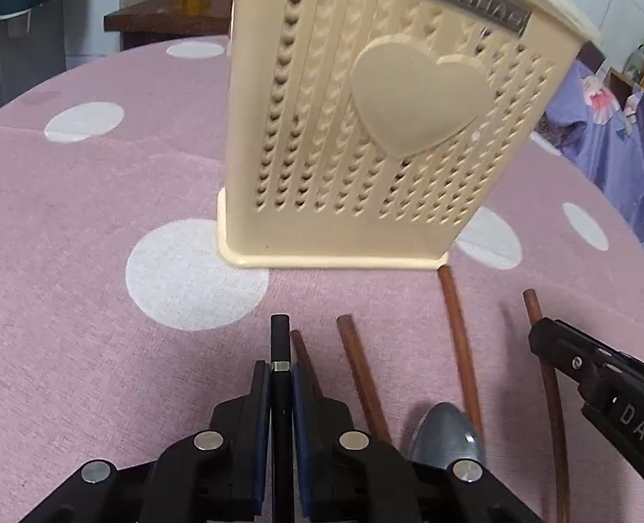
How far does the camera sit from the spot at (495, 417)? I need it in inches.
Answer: I'd estimate 6.0 inches.
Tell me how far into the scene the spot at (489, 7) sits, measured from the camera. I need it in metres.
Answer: About 0.090 metres.
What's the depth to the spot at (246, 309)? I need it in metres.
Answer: Close to 0.160 metres.
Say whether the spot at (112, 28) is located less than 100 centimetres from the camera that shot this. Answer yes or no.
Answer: yes
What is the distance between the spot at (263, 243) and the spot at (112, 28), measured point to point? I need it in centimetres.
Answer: About 65.3 centimetres apart.
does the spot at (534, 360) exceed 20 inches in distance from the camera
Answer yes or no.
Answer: no
